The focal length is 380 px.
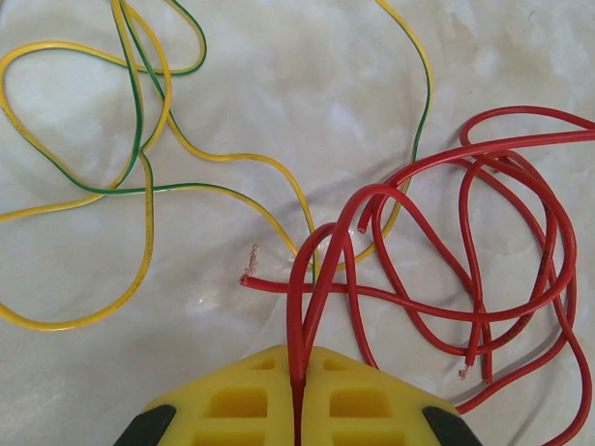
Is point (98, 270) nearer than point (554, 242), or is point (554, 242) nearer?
point (98, 270)

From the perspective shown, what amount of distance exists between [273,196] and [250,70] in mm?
45

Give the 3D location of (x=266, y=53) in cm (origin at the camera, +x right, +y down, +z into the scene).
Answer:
(-1.1, -6.1, 13.6)

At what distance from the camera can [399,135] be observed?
0.152 m

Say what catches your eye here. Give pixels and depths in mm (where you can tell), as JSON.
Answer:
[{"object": "yellow-green cable", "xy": [139, 155]}, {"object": "table", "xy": [282, 70], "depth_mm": 138}]

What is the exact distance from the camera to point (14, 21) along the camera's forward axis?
11.1 cm

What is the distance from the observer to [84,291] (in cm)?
11.0

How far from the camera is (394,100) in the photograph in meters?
0.153

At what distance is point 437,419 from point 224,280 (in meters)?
0.080

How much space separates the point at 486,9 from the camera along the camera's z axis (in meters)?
0.175

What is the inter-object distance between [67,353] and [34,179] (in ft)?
0.167

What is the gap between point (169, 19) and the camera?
12.6 centimetres

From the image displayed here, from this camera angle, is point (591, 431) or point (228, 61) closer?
point (228, 61)

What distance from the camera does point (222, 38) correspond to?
0.431 ft

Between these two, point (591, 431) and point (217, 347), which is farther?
point (591, 431)

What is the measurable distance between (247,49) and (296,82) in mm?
21

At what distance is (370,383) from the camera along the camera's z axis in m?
0.072

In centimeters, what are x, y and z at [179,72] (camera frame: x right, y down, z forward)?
(-3.9, -4.9, 12.4)
